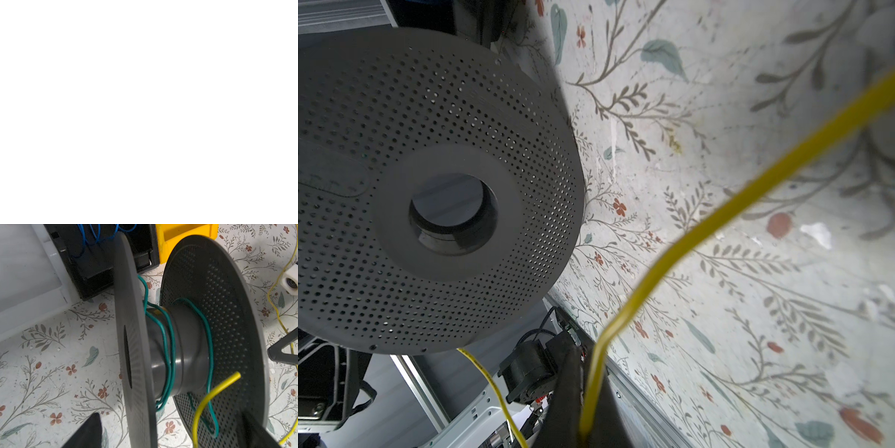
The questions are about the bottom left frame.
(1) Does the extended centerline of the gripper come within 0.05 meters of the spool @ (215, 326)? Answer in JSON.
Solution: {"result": true}
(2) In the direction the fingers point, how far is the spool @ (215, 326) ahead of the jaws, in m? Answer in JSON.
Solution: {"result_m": 0.065}
